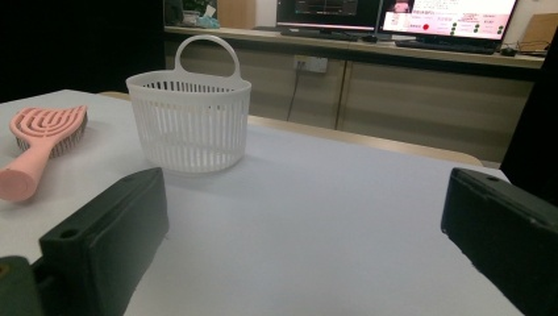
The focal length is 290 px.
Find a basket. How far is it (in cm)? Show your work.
Pixel: (191, 125)
Edges: (136, 119), (249, 93)
Apparent size = √((249 − 136)² + (119 − 93)²) = 116 px
Actual size ≈ 12.7 cm
Depth = focal length × actual size ÷ apparent size = 290 × 12.7 ÷ 116 = 31.8 cm
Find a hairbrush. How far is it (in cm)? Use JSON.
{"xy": [41, 140], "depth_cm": 32.2}
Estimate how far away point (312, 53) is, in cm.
138.3
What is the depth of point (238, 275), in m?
0.203
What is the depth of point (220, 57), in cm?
157.6
